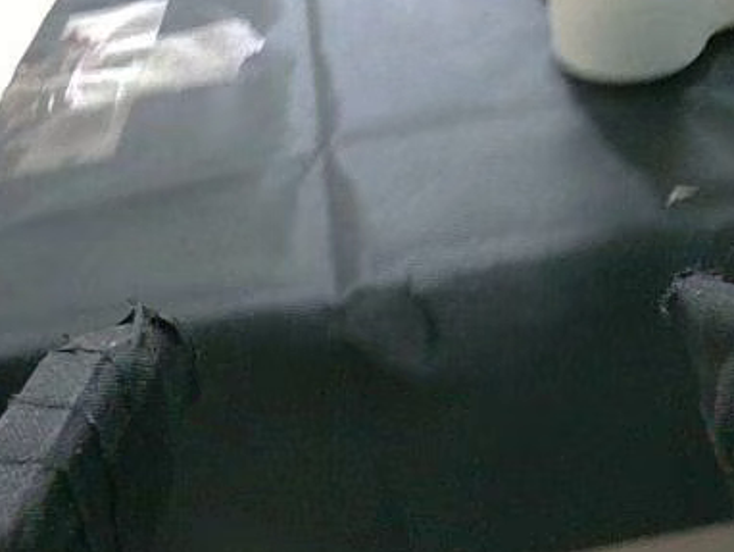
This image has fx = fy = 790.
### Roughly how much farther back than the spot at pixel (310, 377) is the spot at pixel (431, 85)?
70 mm.

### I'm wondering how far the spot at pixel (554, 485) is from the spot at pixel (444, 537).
39 mm.

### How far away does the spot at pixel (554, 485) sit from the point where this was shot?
236 mm.

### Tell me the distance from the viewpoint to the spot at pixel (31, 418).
73 mm.

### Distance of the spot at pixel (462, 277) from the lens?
223 mm.

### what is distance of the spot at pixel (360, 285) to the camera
228 mm.

